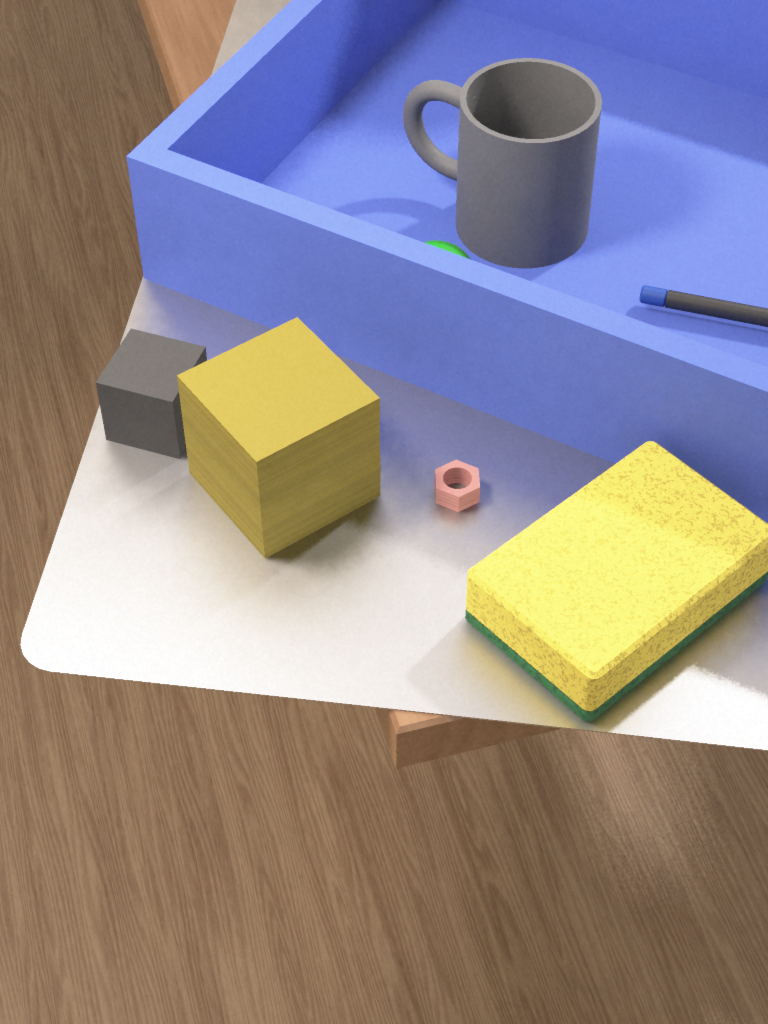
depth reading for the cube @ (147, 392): 76.6 cm
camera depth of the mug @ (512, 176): 82.8 cm
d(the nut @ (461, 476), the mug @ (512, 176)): 15.5 cm
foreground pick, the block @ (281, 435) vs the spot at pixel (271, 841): the block @ (281, 435)
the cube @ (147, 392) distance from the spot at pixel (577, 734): 85.9 cm
